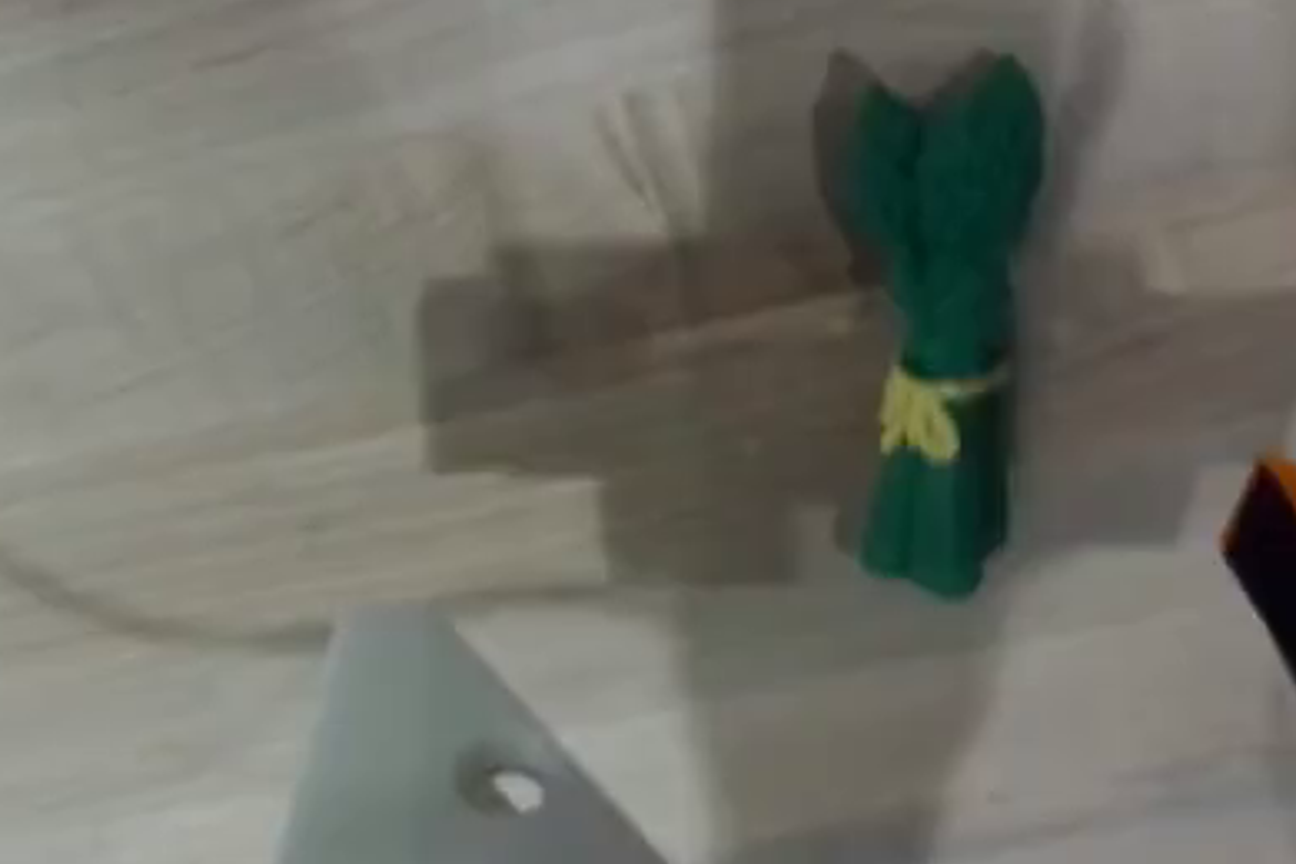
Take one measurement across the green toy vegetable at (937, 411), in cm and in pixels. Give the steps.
Actual size: about 9.5 cm
Edge pixels: (937, 91), (937, 593)
Apparent size = 593 - 91 = 502 px
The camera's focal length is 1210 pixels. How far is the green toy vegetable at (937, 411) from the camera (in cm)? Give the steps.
Depth = focal length * actual size / apparent size = 1210 * 9.5 / 502 = 22.9 cm
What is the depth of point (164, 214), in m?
0.226
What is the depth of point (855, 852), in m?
0.280
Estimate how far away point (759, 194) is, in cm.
23.0
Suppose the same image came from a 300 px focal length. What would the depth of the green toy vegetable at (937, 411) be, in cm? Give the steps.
Depth = focal length * actual size / apparent size = 300 * 9.5 / 502 = 5.7 cm
